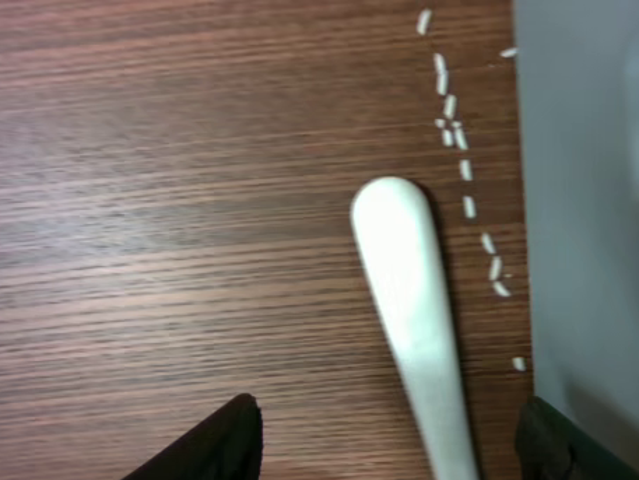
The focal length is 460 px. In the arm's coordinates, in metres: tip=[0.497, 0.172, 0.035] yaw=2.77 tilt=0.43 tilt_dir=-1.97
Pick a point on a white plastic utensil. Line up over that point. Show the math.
White plastic utensil: at (395, 231)
Where the gripper would land: (387, 365)
Offset right in the image ≈ 0.002 m
Offset up in the image ≈ 0.041 m
Image right, in the arm's axes = (cos(yaw), sin(yaw)) = (cos(2.77), sin(2.77)) = (-0.932, 0.363)
Image up, in the arm's axes = (-sin(yaw), cos(yaw)) = (-0.363, -0.932)
Move = offset right × image right + offset up × image up = 0.002 × (-0.932, 0.363) + 0.041 × (-0.363, -0.932) = (-0.017, -0.037) m
New position = tip + move = (0.497, 0.172) + (-0.017, -0.037) = (0.480, 0.135) m
Distance to move = √((-0.017)² + (-0.037)²) = 0.041 m
Lined up before the move (within 0.02 m)? 0.041 ≥ 0.02, so no
